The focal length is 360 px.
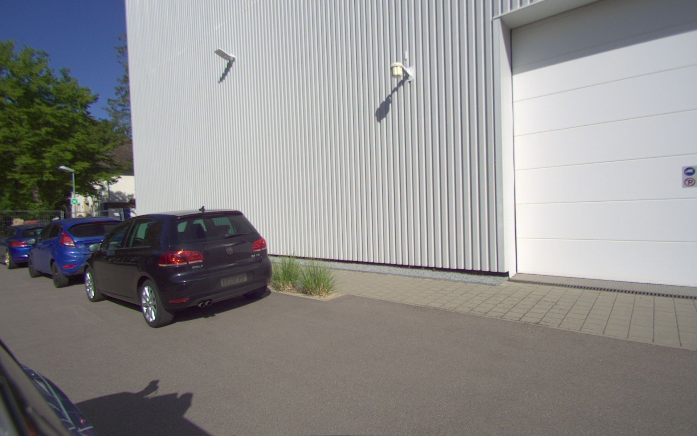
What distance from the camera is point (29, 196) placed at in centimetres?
2875

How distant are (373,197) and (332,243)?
1.59 m

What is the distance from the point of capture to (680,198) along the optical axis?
206 inches

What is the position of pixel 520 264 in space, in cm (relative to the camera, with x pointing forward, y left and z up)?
(660, -323, -84)

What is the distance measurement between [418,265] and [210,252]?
4188 mm

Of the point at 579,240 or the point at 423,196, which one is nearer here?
the point at 579,240

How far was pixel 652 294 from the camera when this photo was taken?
5.01 metres

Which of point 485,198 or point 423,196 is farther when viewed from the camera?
point 423,196

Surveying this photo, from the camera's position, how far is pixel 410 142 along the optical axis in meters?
7.27

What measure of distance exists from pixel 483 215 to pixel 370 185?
2.51m

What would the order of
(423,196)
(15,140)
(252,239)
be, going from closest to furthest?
(252,239)
(423,196)
(15,140)

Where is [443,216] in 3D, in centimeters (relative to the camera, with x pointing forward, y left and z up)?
(690, -192, 0)

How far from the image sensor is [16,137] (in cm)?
2415

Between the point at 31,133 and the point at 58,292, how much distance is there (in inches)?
1062

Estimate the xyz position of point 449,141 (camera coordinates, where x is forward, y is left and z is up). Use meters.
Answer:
(6.70, -1.97, 1.35)

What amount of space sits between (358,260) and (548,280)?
378 cm

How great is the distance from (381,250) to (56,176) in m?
33.4

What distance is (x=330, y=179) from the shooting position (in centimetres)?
873

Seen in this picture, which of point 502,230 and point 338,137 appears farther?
point 338,137

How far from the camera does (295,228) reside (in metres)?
9.58

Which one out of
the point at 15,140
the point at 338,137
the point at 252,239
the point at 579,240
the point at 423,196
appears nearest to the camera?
the point at 252,239

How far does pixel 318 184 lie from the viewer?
900 cm

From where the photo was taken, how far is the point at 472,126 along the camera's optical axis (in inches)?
254
